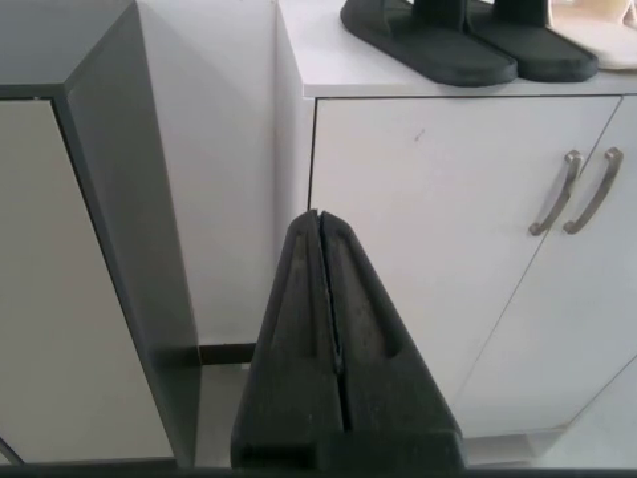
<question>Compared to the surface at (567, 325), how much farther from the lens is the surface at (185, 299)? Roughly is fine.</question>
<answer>17cm</answer>
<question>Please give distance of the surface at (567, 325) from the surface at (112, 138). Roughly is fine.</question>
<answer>57cm</answer>
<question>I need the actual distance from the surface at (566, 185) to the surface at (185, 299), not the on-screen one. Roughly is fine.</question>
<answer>59cm</answer>
